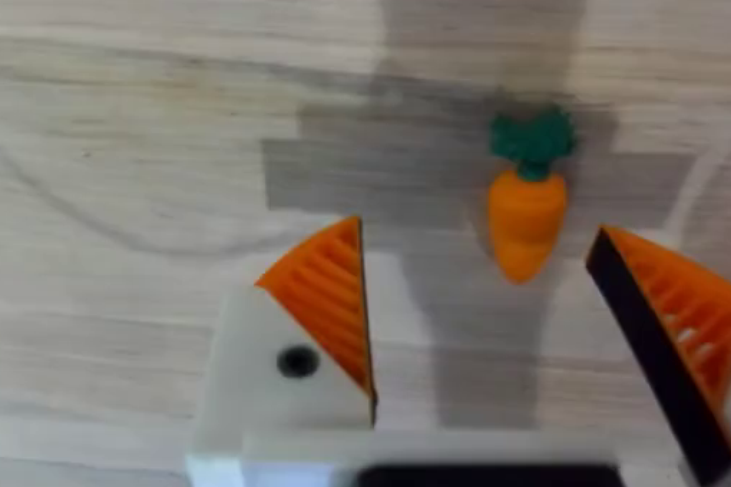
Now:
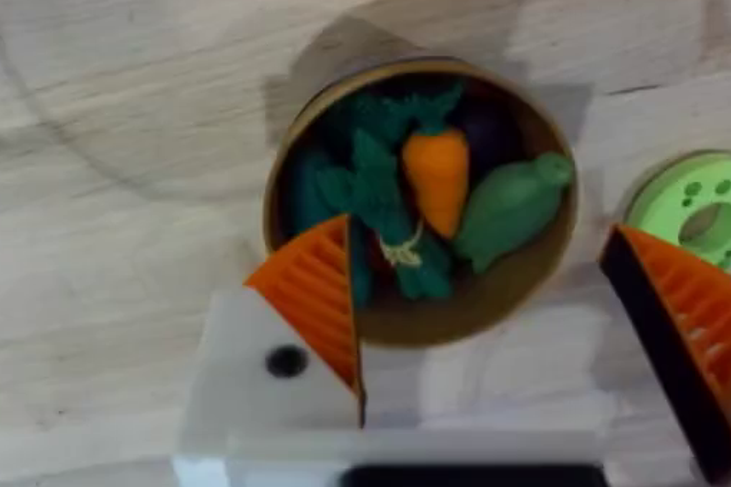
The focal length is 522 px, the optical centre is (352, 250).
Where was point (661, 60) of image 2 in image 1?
out of view
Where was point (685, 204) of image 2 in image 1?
out of view
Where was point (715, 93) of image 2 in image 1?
out of view
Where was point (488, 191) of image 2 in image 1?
moved
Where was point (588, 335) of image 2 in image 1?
out of view
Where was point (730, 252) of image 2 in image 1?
out of view
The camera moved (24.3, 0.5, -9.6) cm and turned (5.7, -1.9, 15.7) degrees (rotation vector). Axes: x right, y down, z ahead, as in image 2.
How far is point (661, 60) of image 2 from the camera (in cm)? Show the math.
Same point in image 1: out of view, so can't triangulate
Depth ≈ 29.7 cm
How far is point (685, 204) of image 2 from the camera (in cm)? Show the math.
Same point in image 1: out of view, so can't triangulate
Depth ≈ 31.5 cm
